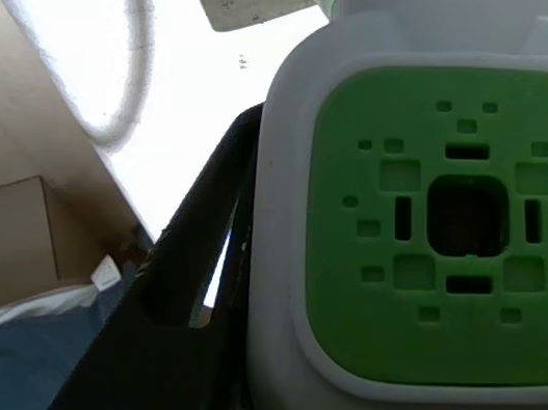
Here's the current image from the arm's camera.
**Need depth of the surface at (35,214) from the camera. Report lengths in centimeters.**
Approx. 152.5 centimeters

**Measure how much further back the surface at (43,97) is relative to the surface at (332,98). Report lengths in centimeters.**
Approx. 123.4 centimeters

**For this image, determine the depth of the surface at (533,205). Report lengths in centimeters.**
Approx. 7.7 centimeters

